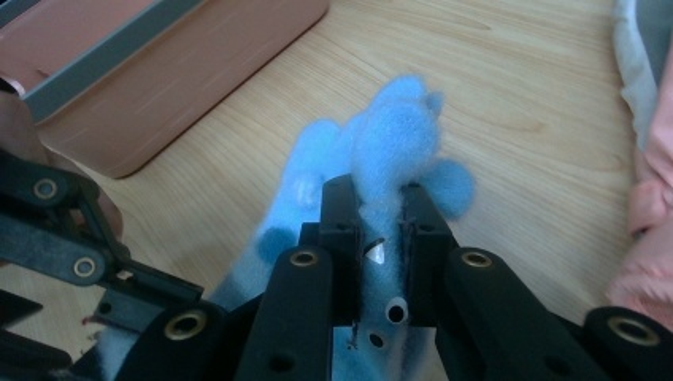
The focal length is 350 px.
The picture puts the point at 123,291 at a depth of 0.090 m.
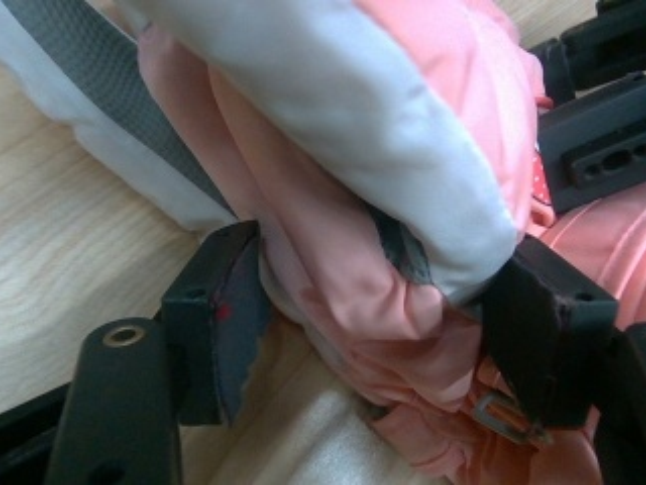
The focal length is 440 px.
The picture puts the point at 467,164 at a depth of 0.071 m.
